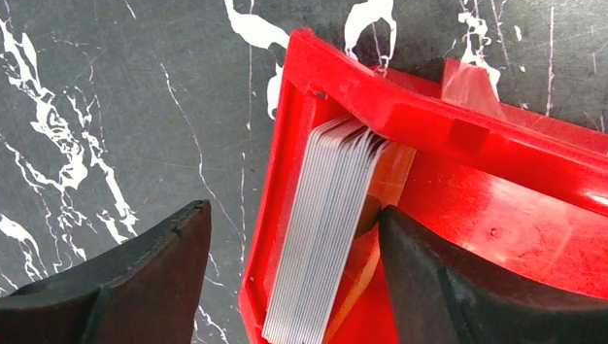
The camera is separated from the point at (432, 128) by 9 centimeters.
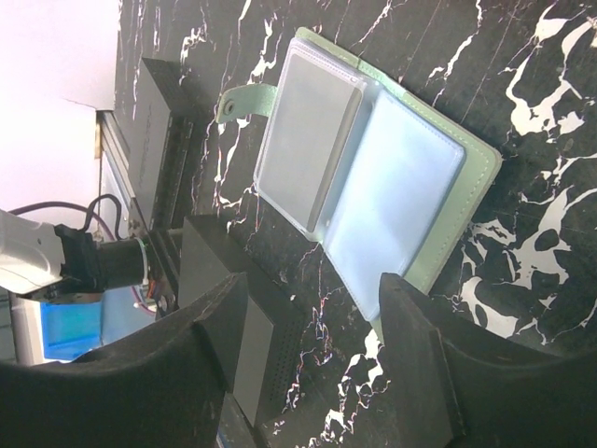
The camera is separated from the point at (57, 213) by 80 centimeters.
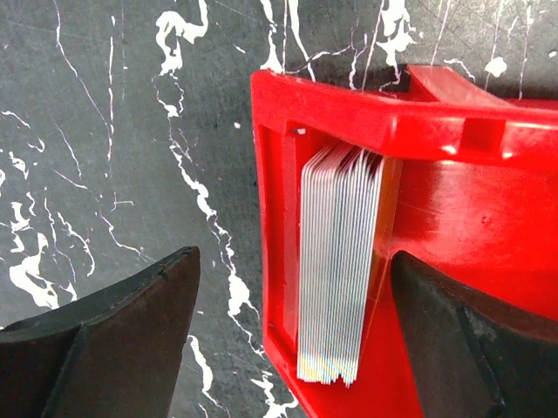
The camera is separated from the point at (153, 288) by 11 centimeters.
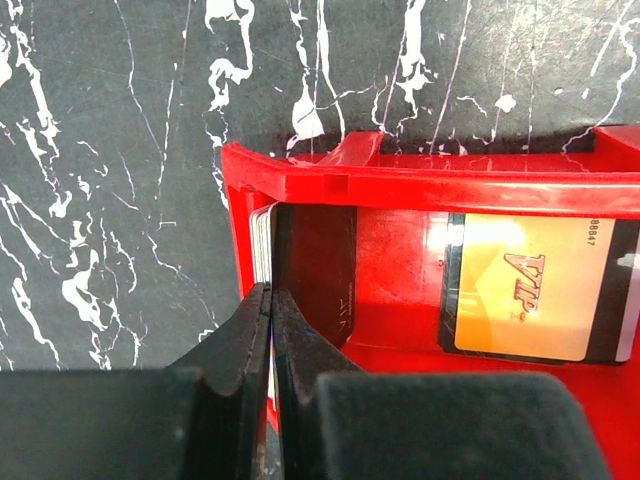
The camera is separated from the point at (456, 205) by 11 centimeters.
